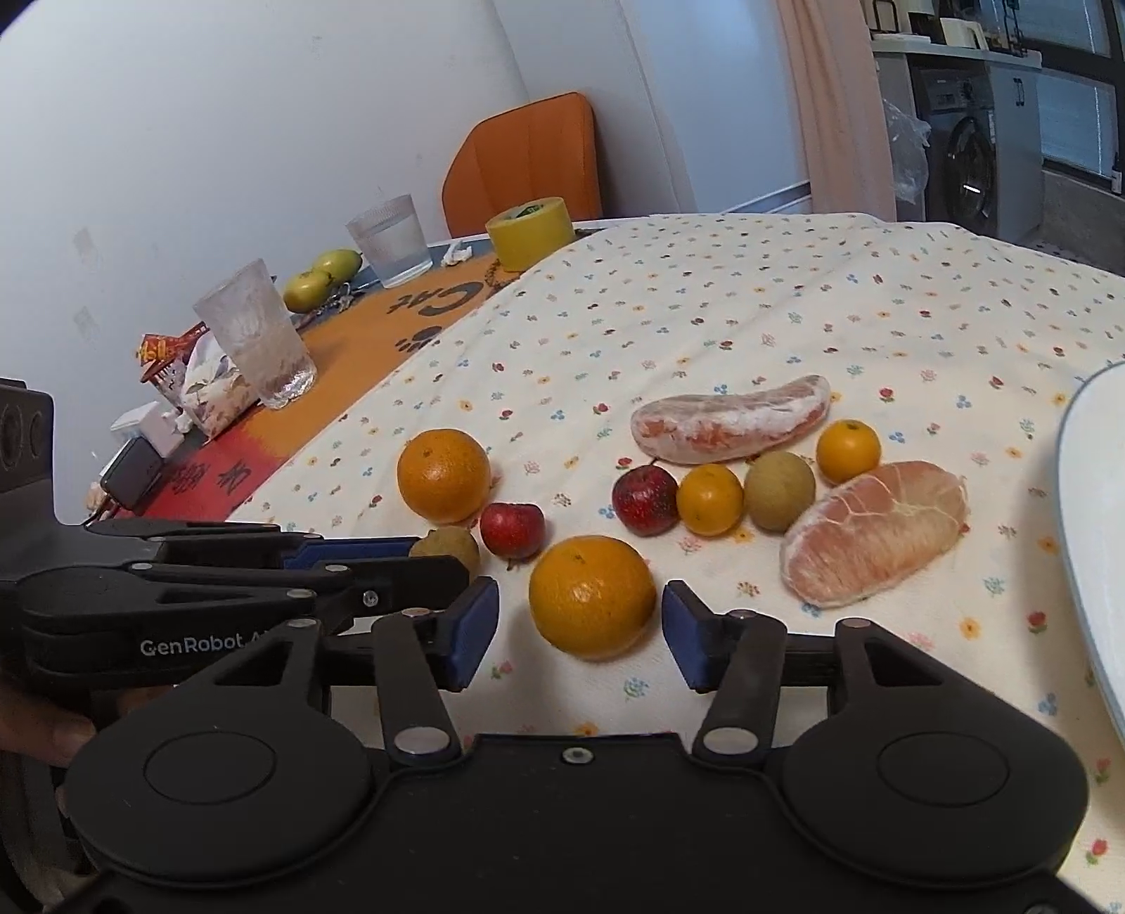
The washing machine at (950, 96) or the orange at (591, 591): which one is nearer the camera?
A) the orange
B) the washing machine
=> A
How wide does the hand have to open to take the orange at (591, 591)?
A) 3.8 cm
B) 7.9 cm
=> A
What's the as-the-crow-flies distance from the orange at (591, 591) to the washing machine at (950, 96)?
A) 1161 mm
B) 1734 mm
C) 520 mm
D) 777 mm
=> B
